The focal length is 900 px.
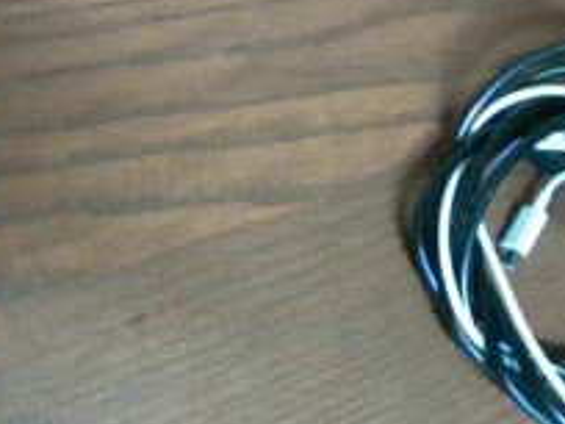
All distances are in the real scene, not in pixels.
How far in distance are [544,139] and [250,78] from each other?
0.11 meters

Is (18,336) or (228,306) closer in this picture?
(18,336)

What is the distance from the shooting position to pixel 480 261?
29.7 centimetres

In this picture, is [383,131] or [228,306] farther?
[383,131]

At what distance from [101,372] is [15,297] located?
0.03 m

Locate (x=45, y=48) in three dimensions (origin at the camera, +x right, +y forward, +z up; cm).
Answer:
(-7.2, 27.1, 5.0)

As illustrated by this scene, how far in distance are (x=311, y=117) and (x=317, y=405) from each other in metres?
0.09

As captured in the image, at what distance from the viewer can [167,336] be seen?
265 mm

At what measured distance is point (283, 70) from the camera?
299mm

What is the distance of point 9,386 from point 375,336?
11.2 centimetres

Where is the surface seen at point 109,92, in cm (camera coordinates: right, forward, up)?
(-5.3, 27.6, 3.7)

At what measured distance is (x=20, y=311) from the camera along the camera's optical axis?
25.2 centimetres

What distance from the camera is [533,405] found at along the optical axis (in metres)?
0.30

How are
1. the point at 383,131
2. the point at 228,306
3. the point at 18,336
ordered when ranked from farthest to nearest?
the point at 383,131 > the point at 228,306 > the point at 18,336

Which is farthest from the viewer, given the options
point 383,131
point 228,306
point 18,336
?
point 383,131

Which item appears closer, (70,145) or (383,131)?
(70,145)

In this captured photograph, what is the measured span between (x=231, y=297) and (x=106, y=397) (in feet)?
0.15

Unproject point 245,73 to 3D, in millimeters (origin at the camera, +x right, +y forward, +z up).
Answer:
(-12, 294, 46)

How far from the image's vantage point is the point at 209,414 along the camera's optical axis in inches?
10.42

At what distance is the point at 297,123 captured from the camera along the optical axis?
0.30 metres

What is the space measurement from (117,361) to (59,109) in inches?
3.01

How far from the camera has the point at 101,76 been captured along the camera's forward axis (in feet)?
0.90

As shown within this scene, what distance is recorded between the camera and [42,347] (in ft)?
0.83
